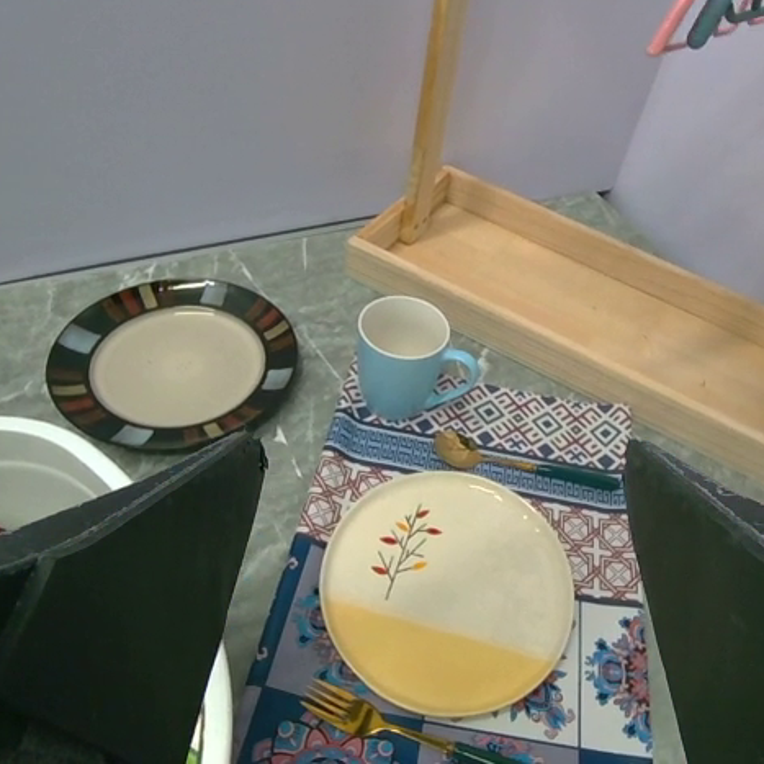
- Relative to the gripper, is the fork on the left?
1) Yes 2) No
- 1)
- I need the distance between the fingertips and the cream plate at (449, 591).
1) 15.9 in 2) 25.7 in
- 1)
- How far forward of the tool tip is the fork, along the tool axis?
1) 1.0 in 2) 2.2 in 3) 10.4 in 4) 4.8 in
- 1)
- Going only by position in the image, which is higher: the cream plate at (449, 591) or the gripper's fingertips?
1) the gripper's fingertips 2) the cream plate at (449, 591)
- 1)
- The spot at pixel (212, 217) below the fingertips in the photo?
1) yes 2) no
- 2)
